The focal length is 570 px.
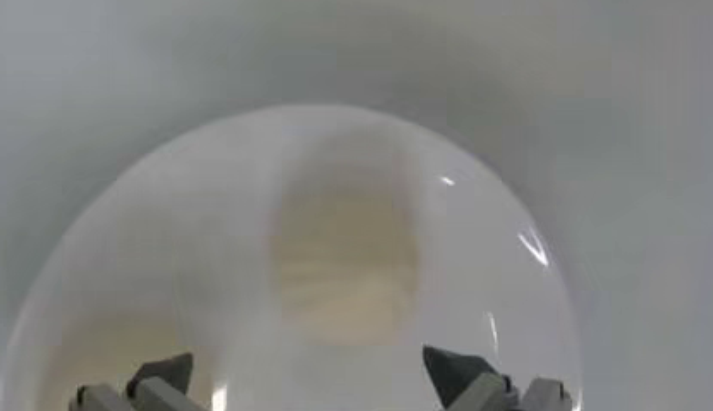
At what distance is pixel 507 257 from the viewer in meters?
0.33

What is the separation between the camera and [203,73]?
28.9 cm

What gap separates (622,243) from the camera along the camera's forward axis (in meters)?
0.39

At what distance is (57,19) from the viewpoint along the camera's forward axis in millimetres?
263

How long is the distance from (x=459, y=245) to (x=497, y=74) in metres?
0.11

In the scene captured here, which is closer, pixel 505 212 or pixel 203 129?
pixel 203 129

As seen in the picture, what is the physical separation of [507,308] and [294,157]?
0.496 feet

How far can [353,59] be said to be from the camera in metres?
0.32

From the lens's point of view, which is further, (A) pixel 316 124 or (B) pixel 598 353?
(B) pixel 598 353

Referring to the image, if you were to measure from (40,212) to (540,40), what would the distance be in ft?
1.00

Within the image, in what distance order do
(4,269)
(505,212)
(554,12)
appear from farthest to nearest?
(554,12) > (505,212) > (4,269)

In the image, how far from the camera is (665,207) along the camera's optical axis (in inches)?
15.80

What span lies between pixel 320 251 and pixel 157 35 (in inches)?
5.51

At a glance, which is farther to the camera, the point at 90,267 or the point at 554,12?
the point at 554,12

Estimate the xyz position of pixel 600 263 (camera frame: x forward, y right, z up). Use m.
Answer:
(0.380, 0.154, -0.038)

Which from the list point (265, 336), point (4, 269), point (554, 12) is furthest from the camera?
point (554, 12)

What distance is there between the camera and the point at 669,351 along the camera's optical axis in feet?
1.31

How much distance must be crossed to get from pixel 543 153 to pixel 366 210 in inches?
4.96

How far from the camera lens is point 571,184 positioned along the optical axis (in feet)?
1.22

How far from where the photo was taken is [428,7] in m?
0.34

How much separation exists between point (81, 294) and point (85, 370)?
0.04 metres

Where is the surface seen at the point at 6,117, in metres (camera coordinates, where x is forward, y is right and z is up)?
(0.252, -0.167, 0.042)

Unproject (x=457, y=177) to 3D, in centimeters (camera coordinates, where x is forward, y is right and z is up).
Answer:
(31.9, 5.4, 1.5)
